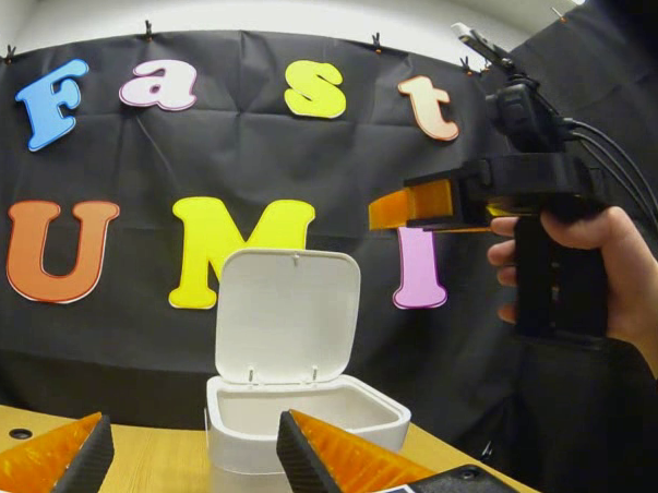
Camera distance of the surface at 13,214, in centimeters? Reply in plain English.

The distance from the camera to the surface at 13,214 is 58.3 cm.

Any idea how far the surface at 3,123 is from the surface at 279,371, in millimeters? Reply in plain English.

The vector from the surface at 3,123 to the surface at 279,371 has a length of 1026 mm.

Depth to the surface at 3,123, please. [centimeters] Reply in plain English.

The surface at 3,123 lies at roughly 60.2 cm from the camera.

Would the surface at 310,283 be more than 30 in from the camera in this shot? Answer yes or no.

no

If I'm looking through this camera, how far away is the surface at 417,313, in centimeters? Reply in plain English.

Measured from the camera, the surface at 417,313 is 88.8 cm away.

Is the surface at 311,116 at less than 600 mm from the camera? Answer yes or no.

no

